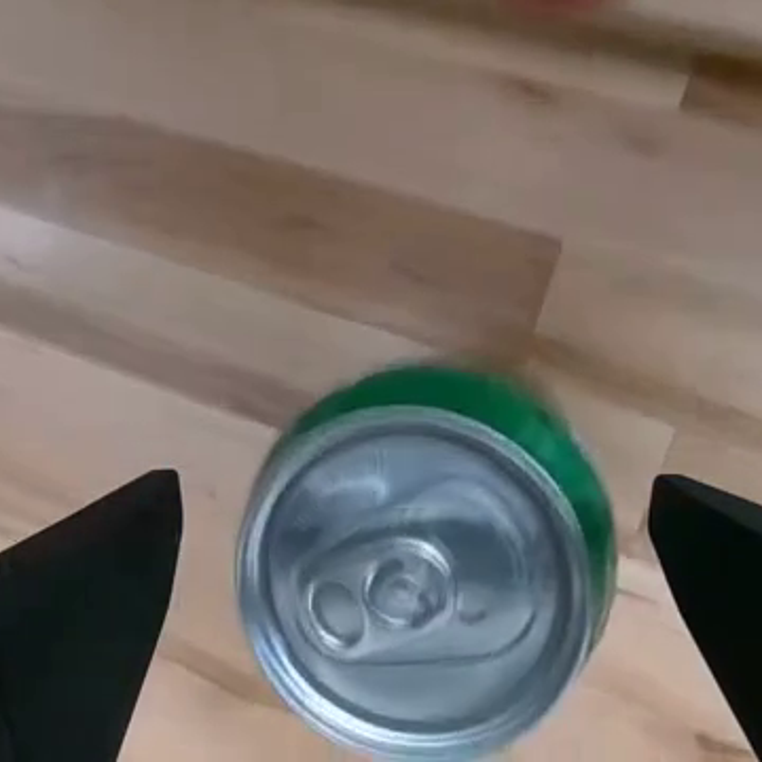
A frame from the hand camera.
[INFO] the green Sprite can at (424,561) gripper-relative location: Left by 0.002 meters; down by 0.008 meters; back by 0.006 meters
